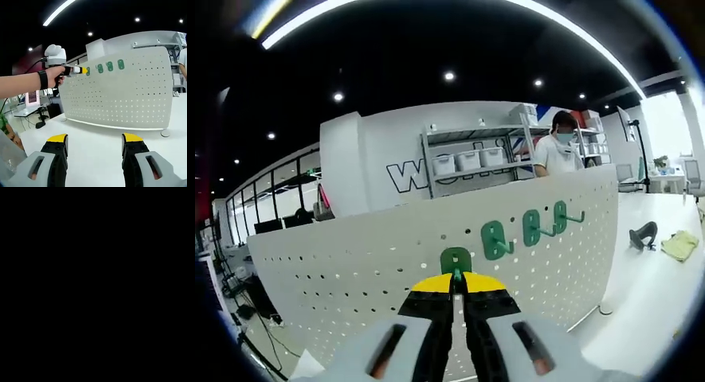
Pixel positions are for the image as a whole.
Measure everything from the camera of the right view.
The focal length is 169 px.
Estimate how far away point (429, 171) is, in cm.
199.1
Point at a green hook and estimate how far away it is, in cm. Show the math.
Pixel: (455, 261)
Endpoints: (440, 260), (471, 258)
Apparent span = sqrt((471 - 440)^2 + (260 - 258)^2) = 31 px
Physical span ≈ 2.4 cm
Depth = focal length * physical span / apparent span = 169 * 2.4 / 31 = 13.1 cm
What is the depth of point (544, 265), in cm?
18.9
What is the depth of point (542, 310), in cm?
19.6
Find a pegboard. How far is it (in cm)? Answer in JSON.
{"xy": [354, 269], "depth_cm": 14.4}
